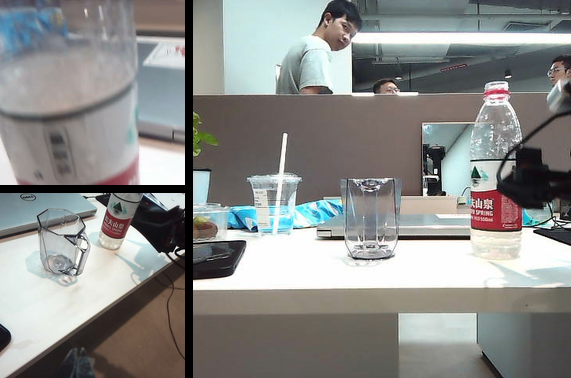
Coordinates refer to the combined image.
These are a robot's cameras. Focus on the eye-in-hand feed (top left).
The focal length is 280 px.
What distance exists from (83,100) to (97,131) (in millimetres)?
14

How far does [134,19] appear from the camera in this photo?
0.62 m

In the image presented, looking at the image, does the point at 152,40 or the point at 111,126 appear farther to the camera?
the point at 152,40

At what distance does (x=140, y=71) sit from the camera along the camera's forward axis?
360mm

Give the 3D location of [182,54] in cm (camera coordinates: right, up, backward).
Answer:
(13.0, 5.6, -39.6)

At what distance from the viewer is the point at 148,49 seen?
42.6cm

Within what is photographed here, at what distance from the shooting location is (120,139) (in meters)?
0.11

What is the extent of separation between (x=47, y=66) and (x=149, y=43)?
0.38 m

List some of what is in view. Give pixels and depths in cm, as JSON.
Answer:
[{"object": "bottle", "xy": [64, 108], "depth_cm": 9.3}]

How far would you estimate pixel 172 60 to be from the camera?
14.93 inches

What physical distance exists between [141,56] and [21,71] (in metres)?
0.33

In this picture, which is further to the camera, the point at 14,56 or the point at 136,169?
the point at 136,169

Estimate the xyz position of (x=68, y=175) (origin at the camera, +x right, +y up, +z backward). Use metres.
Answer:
(-0.009, -0.032, -0.107)

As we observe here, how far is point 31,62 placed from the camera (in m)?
0.09

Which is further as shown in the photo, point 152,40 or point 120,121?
point 152,40

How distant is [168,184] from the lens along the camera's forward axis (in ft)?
0.70

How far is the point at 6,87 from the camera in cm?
9.6

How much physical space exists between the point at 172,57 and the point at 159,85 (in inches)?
3.43
